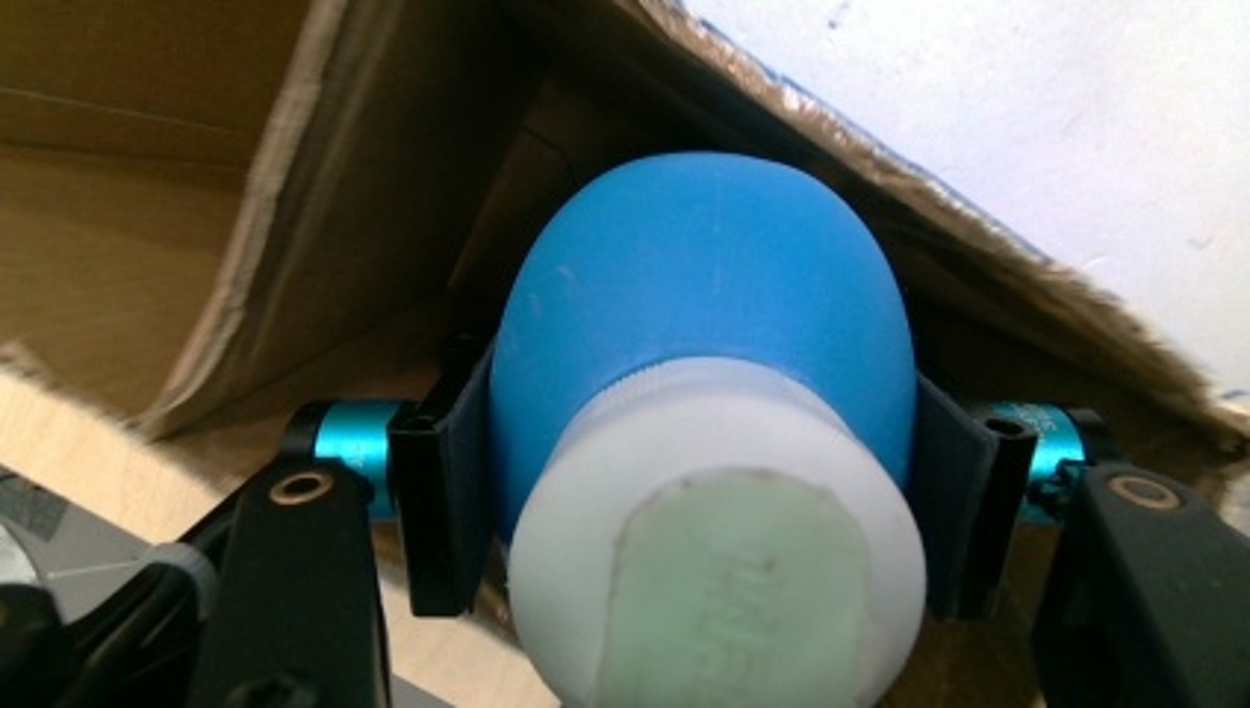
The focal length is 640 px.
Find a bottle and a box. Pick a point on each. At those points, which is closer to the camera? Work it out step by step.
Bottle: at (782, 615), depth ≈ 5.8 cm
Box: at (293, 169), depth ≈ 9.5 cm
Compare the depths: 5.8 < 9.5
Closer to the camera: bottle
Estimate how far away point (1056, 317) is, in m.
0.097
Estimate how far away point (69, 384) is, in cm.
10.3
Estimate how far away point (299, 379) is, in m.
0.140
